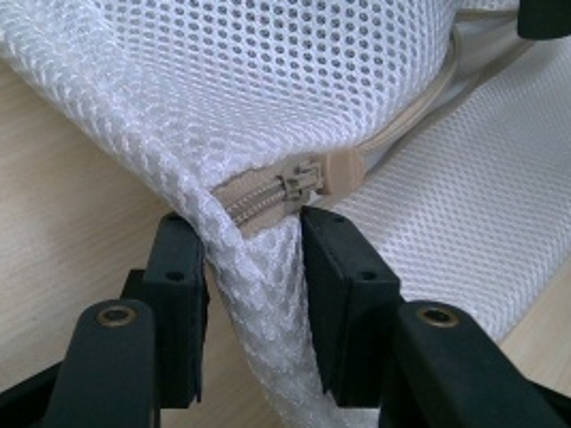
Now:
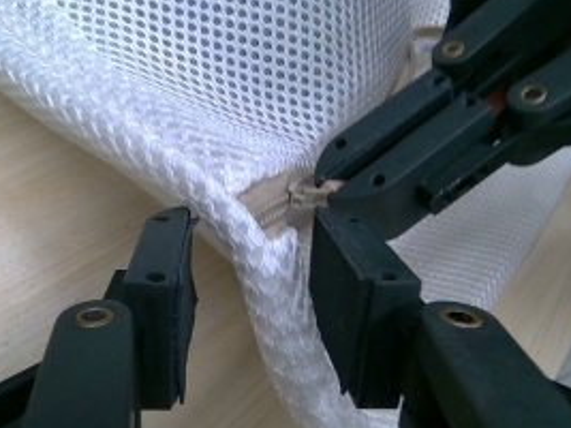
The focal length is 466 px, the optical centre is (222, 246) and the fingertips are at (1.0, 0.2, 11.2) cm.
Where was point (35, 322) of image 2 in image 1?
[63, 298]
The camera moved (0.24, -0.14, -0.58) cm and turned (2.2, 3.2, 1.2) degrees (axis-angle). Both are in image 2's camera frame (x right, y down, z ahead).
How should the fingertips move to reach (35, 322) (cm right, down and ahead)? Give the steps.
Match in image 1: (63, 298)
Lens distortion: small
Corrected for the turn = (63, 298) rotated by (-2.2, -3.2, -1.2) degrees = (34, 321)
Disparity in x = 34 - 35 = -1 px, too small to triangulate
Depth by eye ≈ 14.2 cm
Right of the camera = (x - centre x) * depth / focal length = (35 - 222) * 14.2 / 466 = -5.7 cm
Down from the camera = (y - centre y) * depth / focal length = (322 - 246) * 14.2 / 466 = 2.3 cm
Offset = (right, down, depth) - fingertips = (-5.7, 2.3, 14.2) - (1.0, 0.2, 11.2) = (-6.7, 2.1, 3.0) cm
Between the fingers? no
